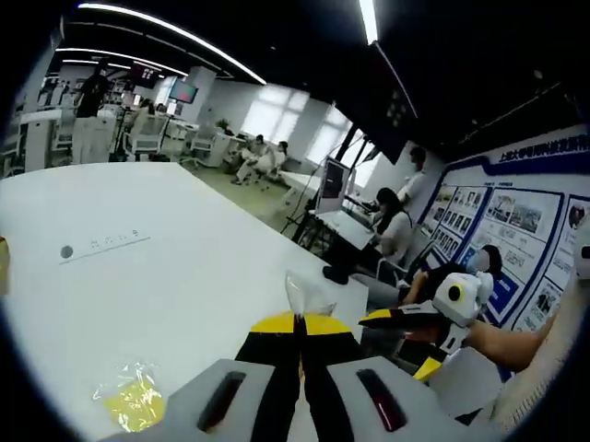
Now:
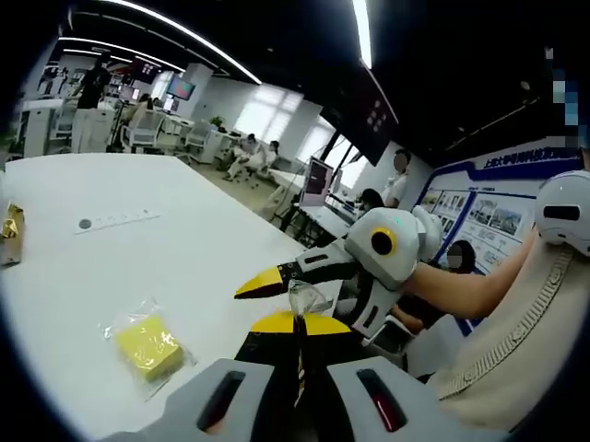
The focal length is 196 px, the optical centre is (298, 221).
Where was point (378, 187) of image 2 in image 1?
[393, 186]
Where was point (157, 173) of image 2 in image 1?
[153, 183]
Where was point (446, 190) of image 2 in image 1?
[461, 186]
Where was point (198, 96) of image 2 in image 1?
[202, 99]
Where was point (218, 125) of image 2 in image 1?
[225, 128]
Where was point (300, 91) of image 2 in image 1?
[306, 90]
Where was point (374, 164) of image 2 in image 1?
[394, 163]
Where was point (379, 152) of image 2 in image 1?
[398, 150]
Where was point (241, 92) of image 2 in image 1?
[247, 93]
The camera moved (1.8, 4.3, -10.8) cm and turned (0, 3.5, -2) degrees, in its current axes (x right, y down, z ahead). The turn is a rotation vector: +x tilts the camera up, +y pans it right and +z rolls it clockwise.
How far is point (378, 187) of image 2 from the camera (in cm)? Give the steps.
Same point in image 1: (393, 186)
Lens distortion: too large to triangulate
Estimated depth ≈ 447.6 cm
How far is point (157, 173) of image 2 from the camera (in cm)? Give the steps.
Same point in image 1: (153, 183)
Lens distortion: too large to triangulate
Estimated depth ≈ 69.8 cm
